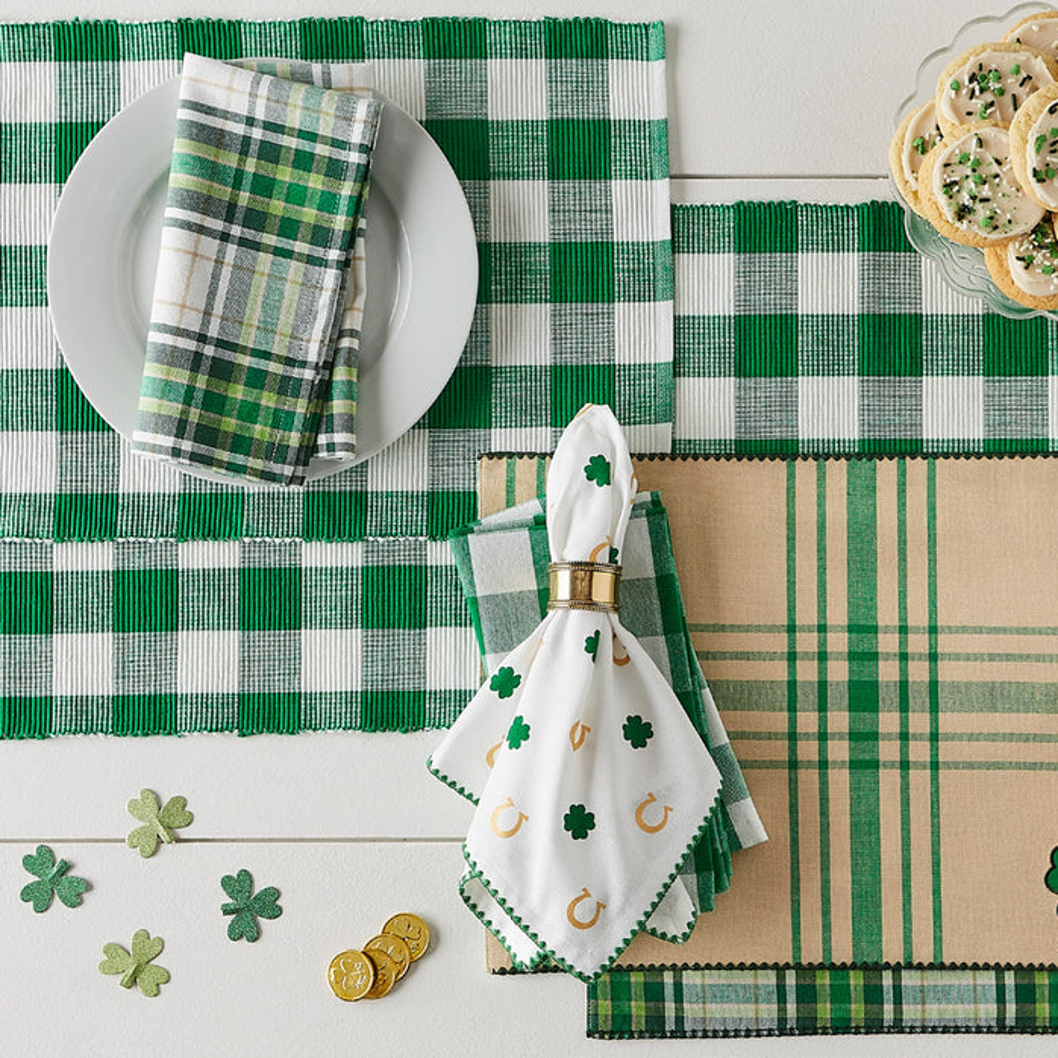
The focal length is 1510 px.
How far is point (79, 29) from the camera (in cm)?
95.2
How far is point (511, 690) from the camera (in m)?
0.899
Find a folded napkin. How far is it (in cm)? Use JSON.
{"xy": [582, 754], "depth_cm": 88.5}
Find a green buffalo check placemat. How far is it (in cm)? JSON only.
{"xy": [3, 193], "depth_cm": 95.2}
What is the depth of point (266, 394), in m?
0.894
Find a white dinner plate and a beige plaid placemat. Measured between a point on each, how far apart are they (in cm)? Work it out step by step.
White dinner plate: at (394, 276), depth ~ 93.6 cm
Beige plaid placemat: at (972, 704), depth ~ 95.2 cm
Offset in the image plane ~ 45.0 cm
Depth offset = 95.2 - 93.6 = 1.6 cm
Distance = sqrt(offset in the image plane**2 + depth offset**2) = sqrt(45.0**2 + 1.6**2) = 45.0 cm
